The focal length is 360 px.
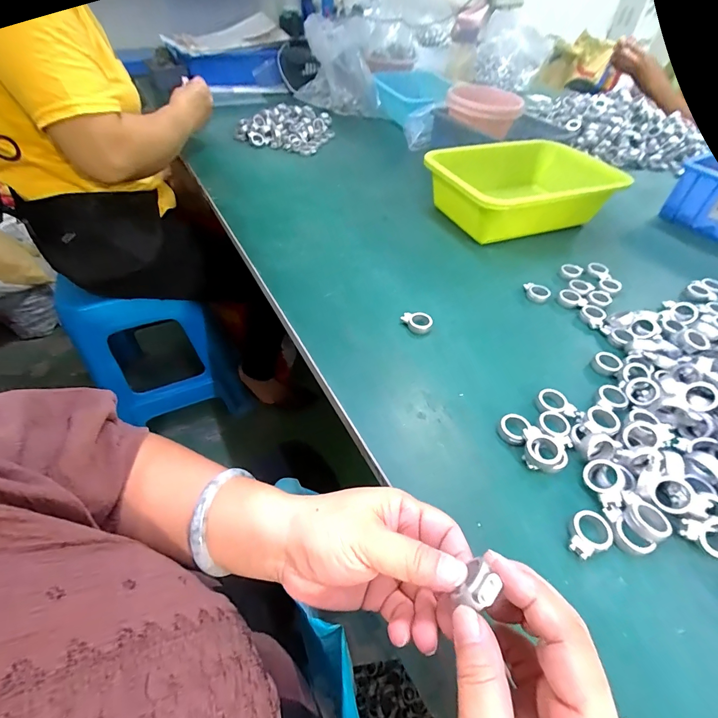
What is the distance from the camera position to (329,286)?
1.472 feet

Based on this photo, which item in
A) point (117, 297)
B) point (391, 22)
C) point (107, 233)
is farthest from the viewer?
point (391, 22)

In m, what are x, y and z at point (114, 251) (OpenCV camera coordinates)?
(-0.444, -0.196, 0.664)

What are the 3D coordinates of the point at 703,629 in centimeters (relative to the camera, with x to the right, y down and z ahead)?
(21.5, 16.9, 22.8)

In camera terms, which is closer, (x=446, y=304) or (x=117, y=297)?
(x=446, y=304)

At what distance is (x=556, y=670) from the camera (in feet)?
0.476

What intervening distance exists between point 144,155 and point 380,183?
0.378 m

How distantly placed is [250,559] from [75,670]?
94 millimetres

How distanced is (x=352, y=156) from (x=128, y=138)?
389 millimetres

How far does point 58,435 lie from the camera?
0.815 ft

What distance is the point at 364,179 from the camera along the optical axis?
64.0cm

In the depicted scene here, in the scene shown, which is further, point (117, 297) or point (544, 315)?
point (117, 297)

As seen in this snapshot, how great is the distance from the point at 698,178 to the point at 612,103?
361 millimetres

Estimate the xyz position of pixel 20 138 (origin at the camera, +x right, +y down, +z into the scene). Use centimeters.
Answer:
(-47.9, -31.1, 51.5)

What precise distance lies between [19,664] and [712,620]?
36.3 centimetres

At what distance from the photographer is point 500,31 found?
3.614ft

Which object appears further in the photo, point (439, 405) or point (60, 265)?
point (60, 265)

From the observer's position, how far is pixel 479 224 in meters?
0.501

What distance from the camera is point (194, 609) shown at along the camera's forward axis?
19.4cm

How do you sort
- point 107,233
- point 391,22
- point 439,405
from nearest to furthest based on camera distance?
1. point 439,405
2. point 107,233
3. point 391,22

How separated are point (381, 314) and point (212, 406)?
829 millimetres

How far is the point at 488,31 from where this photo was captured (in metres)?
1.087

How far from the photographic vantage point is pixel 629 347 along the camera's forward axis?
1.248 feet
